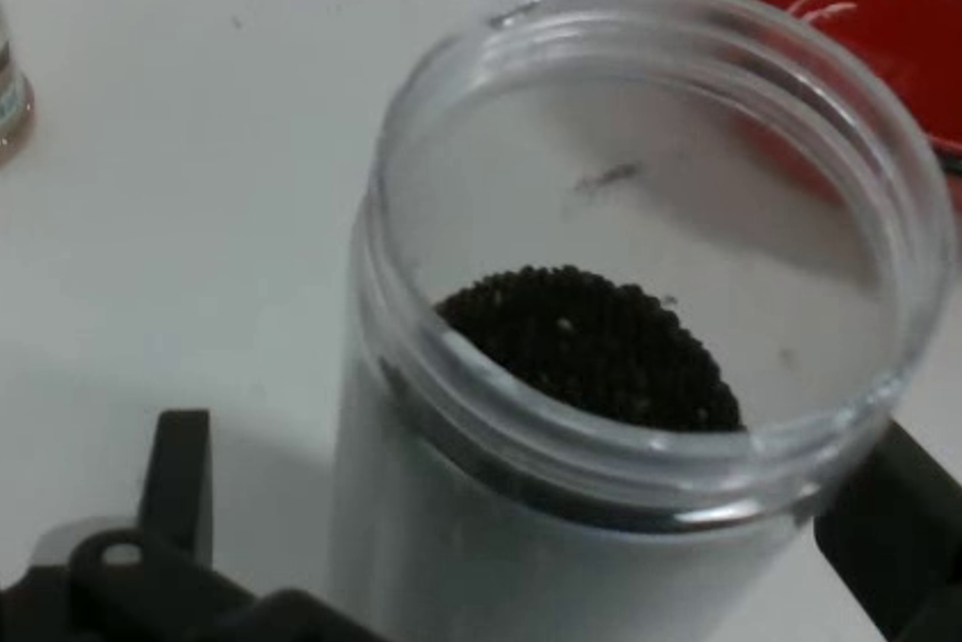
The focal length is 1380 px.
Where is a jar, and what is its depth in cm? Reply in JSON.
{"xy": [668, 138], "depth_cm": 17.8}
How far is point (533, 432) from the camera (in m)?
0.140
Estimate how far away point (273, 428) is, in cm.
32.9
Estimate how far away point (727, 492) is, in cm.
14.2
